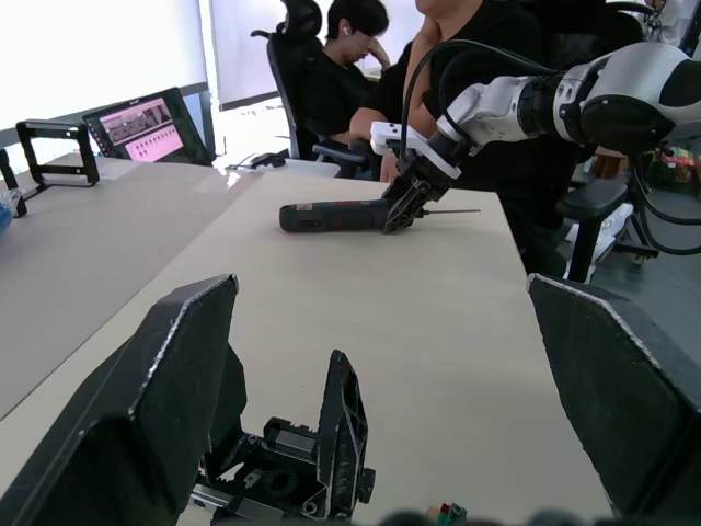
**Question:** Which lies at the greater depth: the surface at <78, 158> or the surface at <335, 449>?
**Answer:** surface at <78, 158>

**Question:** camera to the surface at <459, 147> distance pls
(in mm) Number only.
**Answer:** 516

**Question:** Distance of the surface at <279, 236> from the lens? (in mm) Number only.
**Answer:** 543

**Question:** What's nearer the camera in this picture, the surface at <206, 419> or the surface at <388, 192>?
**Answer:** surface at <206, 419>

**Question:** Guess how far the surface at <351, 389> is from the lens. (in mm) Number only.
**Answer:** 164

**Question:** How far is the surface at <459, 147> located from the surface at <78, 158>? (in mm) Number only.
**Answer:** 583

